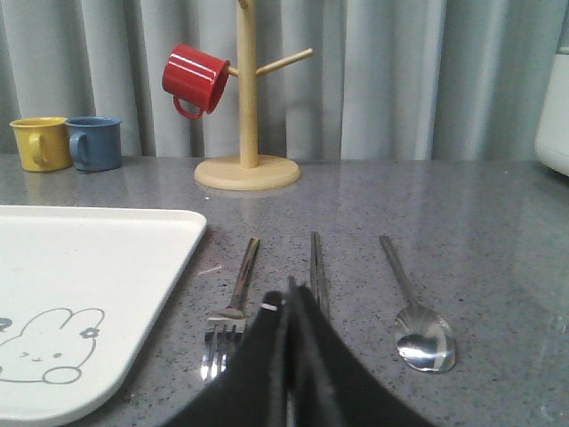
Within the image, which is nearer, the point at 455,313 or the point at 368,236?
the point at 455,313

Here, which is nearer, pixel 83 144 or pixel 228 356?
pixel 228 356

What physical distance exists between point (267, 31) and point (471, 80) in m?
0.318

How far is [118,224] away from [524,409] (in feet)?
1.224

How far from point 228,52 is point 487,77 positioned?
388 millimetres

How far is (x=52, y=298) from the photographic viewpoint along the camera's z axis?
31.8 centimetres

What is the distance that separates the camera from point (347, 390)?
0.069 meters

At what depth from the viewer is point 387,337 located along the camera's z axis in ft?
0.911

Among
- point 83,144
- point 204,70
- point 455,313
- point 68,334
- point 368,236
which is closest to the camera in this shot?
point 68,334

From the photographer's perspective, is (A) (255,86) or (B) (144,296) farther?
(A) (255,86)

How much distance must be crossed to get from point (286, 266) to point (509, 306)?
0.167 m

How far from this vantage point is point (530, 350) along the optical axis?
10.51 inches

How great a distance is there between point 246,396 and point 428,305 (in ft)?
0.889

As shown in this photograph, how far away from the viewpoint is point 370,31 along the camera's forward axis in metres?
0.631

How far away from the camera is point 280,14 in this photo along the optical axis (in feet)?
2.125

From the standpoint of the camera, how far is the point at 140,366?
0.829 feet

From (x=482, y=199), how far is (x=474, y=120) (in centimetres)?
20.9

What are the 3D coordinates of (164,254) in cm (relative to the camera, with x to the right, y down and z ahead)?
(-10.3, 4.5, 38.3)

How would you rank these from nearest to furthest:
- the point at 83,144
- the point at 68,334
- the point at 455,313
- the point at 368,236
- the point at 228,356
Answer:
the point at 228,356 → the point at 68,334 → the point at 455,313 → the point at 368,236 → the point at 83,144

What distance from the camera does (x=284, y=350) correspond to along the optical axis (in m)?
0.085

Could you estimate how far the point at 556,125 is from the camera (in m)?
0.564

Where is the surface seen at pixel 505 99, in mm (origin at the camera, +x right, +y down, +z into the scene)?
(348, -162, 687)

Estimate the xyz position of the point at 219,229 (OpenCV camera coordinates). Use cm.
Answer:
(-6.2, 2.7, 43.7)
